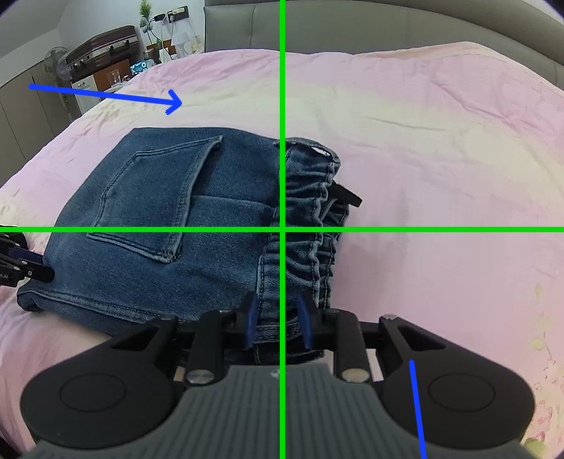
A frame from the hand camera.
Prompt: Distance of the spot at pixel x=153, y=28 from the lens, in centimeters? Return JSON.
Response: {"result_cm": 111.2}

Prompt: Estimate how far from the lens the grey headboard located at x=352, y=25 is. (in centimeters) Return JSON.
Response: {"result_cm": 65.9}

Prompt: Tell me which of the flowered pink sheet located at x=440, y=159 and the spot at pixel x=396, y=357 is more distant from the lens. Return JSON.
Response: {"result": "flowered pink sheet located at x=440, y=159"}

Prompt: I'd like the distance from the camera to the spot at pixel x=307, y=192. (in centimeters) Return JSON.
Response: {"result_cm": 15.5}

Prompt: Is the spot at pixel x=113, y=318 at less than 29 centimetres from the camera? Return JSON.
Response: {"result": true}

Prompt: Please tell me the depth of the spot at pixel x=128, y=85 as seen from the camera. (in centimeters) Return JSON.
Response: {"result_cm": 60.9}

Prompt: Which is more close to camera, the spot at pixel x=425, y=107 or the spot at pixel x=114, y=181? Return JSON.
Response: {"result": "spot at pixel x=114, y=181"}

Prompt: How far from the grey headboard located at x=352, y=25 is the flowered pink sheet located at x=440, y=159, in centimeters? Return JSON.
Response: {"result_cm": 74.0}

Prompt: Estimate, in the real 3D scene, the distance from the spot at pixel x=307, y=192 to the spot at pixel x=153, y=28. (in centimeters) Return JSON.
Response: {"result_cm": 178.9}

